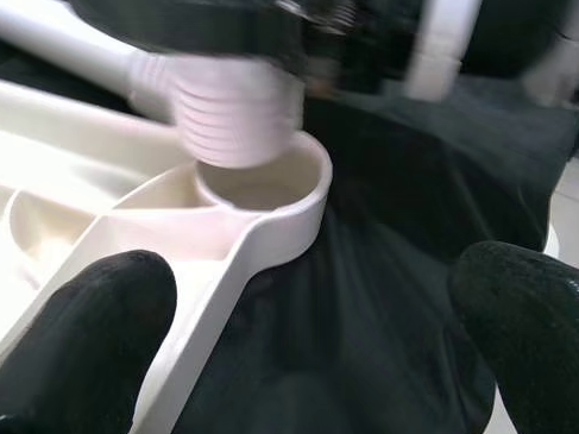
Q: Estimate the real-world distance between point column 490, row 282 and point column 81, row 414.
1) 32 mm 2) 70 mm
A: 2
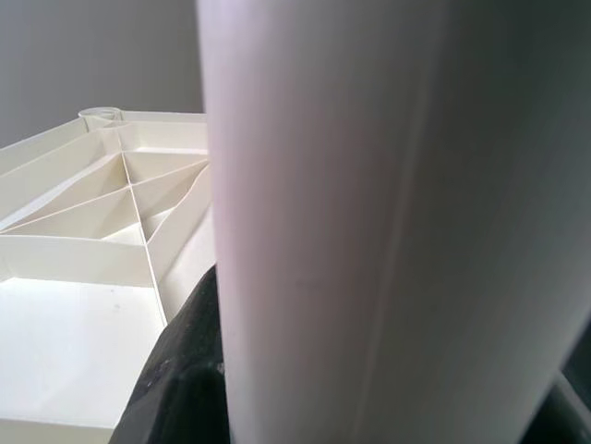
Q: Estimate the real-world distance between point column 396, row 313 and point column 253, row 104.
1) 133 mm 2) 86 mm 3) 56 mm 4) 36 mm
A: 4
